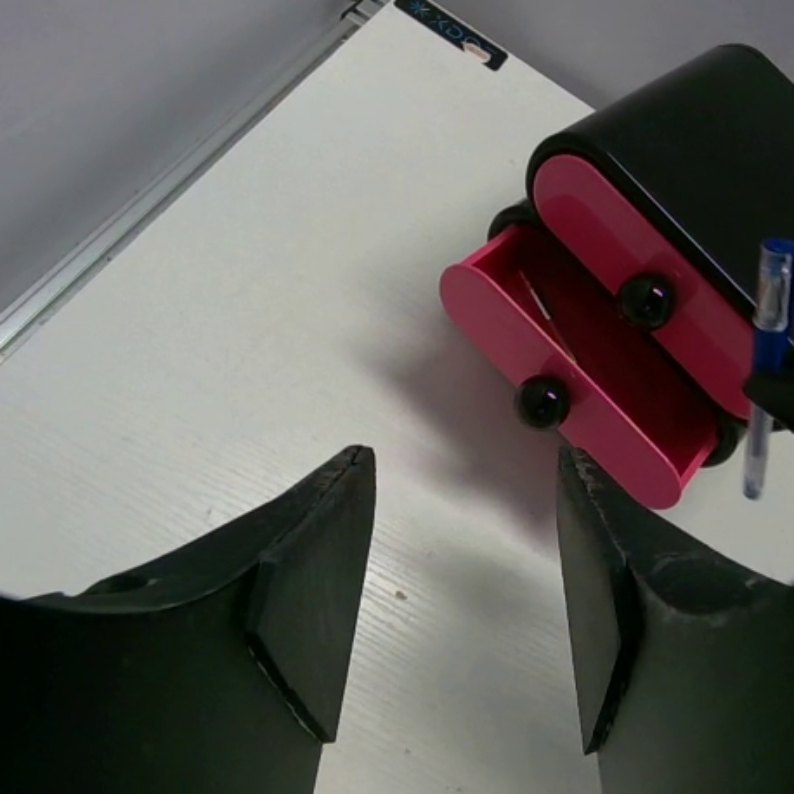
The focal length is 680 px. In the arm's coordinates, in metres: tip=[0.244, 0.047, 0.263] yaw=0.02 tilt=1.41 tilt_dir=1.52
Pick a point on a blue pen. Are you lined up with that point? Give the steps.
Blue pen: pixel (780, 257)
Going straight down, the gripper lands at: (287, 636)
Error right in the picture ≈ 0.105 m
Error up in the picture ≈ 0.086 m
Picture right, in the arm's axes = (cos(yaw), sin(yaw)) = (cos(0.02), sin(0.02)) = (1.000, 0.020)
Picture up, in the arm's axes = (-sin(yaw), cos(yaw)) = (-0.020, 1.000)
Move = error right · picture right + error up · picture up = 0.105 · (1.000, 0.020) + 0.086 · (-0.020, 1.000) = (0.103, 0.088) m
Goal = tip + move = (0.244, 0.047) + (0.103, 0.088) = (0.347, 0.135) m
Distance to move = √(0.103² + 0.088²) = 0.135 m
Lined up (within 0.02 m)? 0.135 ≥ 0.02, so no
